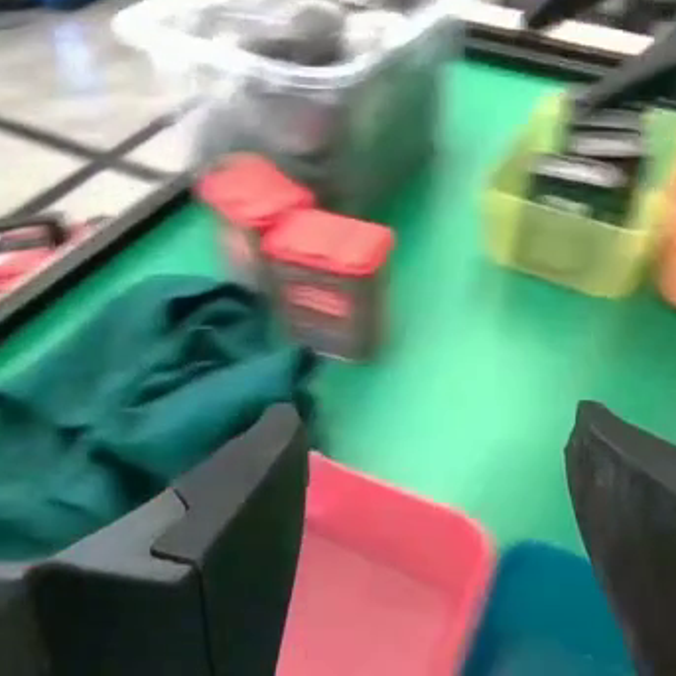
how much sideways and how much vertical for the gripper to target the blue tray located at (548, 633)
right 7 cm, down 18 cm

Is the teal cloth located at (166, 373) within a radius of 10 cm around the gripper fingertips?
nope

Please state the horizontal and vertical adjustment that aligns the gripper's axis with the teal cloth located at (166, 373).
left 13 cm, down 10 cm

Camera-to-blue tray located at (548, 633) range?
29 cm

